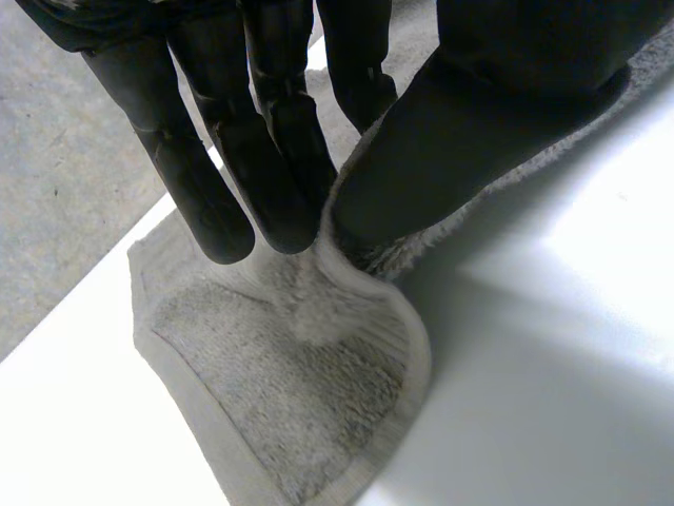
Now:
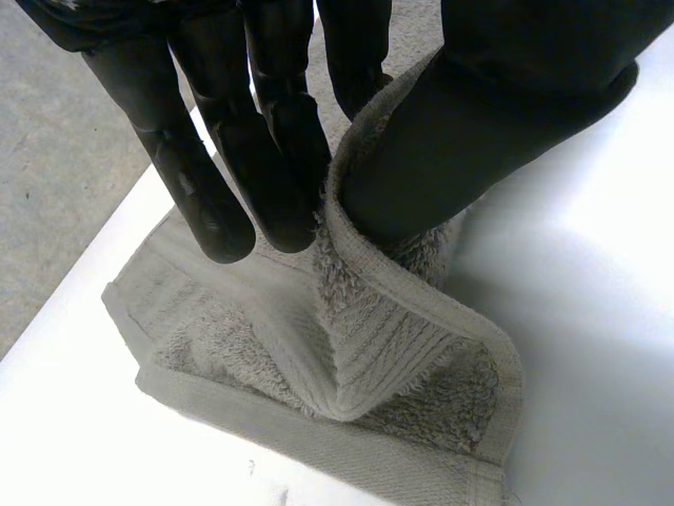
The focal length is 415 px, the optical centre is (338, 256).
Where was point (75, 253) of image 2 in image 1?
[95, 257]
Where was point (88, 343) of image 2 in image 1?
[88, 358]
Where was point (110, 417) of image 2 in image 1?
[92, 453]
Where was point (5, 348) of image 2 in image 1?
[9, 347]
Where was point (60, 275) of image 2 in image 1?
[76, 278]
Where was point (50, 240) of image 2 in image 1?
[71, 241]
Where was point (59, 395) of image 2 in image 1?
[47, 414]
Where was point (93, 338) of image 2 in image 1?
[93, 355]
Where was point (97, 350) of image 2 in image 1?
[95, 369]
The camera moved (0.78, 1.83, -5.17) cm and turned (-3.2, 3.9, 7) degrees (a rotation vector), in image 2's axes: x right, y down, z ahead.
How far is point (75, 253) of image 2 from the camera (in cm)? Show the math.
Same point in image 1: (95, 257)
Lens distortion: small
Without the rotation = (95, 257) rotated by (3.2, -3.9, -7) degrees = (56, 266)
Disparity in x = 56 - 75 = -19 px
Pixels from centre = 56 - 338 = -282 px
Depth = (focal length * move right - pixels from centre * move ahead) / disparity = (415 * 0.78 - (-282) * (-5.17)) / (-19) = (323.7 - 1457.94) / (-19) = -1134.24 / (-19) = 59.7 cm
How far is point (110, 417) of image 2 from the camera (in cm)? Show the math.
Same point in image 1: (92, 453)
Lens distortion: small
Without the rotation = (92, 453) rotated by (3.2, -3.9, -7) degrees = (85, 463)
Disparity in y = 463 - 417 = 46 px
Pixels from centre = 463 - 256 = 207 px
Depth = (focal length * move down - pixels from centre * move ahead) / disparity = (415 * 1.83 - 207 * (-5.17)) / 46 = (759.45 - (-1070.19)) / 46 = 1829.64 / 46 = 39.8 cm
